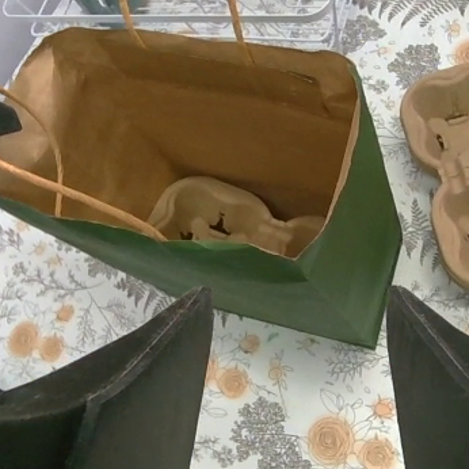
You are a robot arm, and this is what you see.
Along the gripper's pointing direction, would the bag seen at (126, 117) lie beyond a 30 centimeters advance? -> no
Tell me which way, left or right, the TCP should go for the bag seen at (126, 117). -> left
